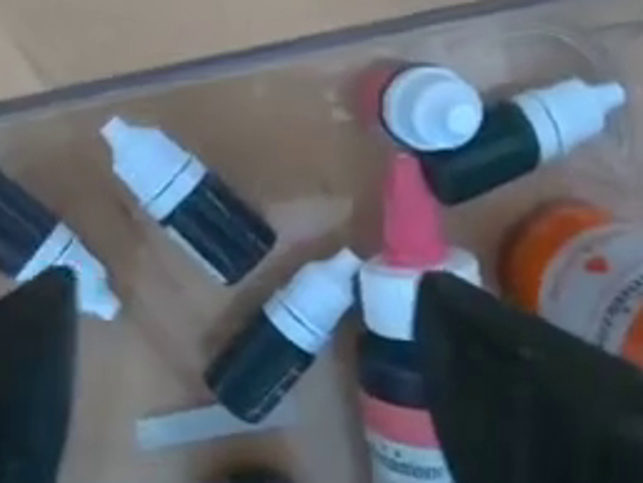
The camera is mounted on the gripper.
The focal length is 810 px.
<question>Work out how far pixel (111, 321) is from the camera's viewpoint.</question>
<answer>~0.208 m</answer>
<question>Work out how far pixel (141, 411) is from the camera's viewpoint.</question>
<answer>~0.216 m</answer>
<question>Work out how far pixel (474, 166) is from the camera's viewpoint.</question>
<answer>~0.194 m</answer>
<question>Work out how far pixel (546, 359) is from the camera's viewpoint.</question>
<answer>~0.082 m</answer>
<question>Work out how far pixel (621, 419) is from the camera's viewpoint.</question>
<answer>~0.072 m</answer>
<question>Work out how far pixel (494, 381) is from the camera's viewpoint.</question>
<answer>~0.090 m</answer>
